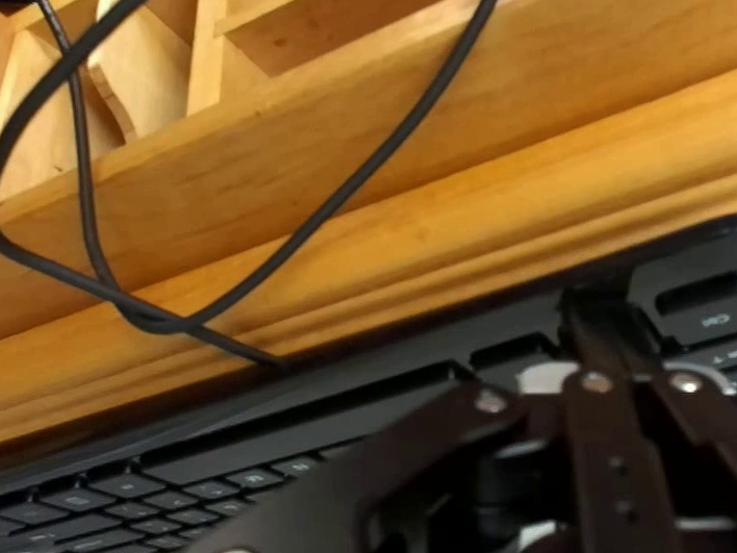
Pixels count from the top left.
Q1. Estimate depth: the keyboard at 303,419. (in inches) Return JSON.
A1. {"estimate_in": 8.9}

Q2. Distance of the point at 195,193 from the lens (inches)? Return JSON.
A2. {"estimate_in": 9.1}

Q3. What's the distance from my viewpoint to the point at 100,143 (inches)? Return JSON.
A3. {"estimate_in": 18.5}

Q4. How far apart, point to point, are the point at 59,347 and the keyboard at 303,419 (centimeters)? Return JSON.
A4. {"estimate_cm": 8.4}

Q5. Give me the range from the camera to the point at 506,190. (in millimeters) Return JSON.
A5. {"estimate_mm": 185}

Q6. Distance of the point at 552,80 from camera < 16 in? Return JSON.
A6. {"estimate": true}

